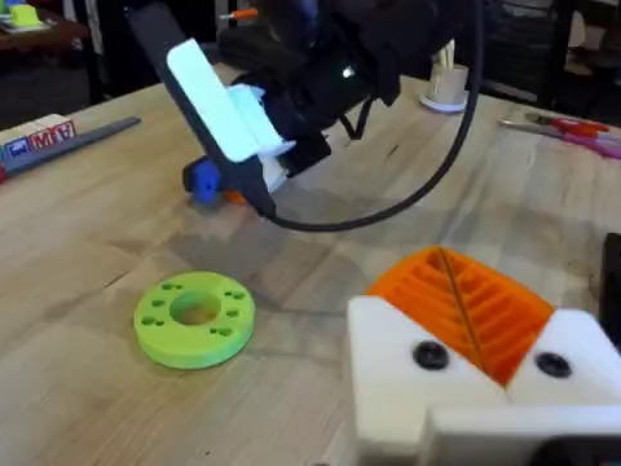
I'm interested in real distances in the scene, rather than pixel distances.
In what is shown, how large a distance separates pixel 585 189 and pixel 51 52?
11.432 ft

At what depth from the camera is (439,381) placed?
4.13 inches

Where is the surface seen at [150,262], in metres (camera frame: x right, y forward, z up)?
(-0.145, 0.433, -0.027)

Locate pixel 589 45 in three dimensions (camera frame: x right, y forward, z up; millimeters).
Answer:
(1045, 1737, 700)

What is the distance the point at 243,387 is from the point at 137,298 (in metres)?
0.128

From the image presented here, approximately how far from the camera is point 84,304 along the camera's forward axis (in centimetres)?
38.6

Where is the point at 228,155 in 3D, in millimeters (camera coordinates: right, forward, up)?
(-58, 336, 54)

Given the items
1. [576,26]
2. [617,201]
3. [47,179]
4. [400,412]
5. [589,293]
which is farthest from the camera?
[576,26]

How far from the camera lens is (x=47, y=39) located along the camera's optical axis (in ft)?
4.418

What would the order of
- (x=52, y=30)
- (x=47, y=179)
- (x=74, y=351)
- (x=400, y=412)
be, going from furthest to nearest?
(x=52, y=30)
(x=47, y=179)
(x=74, y=351)
(x=400, y=412)

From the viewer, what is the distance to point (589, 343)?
0.380 ft

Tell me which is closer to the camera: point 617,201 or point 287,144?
point 287,144

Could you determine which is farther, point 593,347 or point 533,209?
point 533,209

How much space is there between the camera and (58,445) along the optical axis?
0.290 meters

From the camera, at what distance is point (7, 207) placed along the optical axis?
488 millimetres

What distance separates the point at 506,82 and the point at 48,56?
9.630 feet

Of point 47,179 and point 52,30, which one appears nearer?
point 47,179

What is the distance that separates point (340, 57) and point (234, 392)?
25.4 cm

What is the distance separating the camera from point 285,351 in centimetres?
35.9

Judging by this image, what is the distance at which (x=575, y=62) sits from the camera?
1.781 metres

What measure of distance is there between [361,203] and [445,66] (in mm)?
388

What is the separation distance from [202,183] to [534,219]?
37.9 centimetres

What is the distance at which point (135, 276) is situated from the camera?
417mm
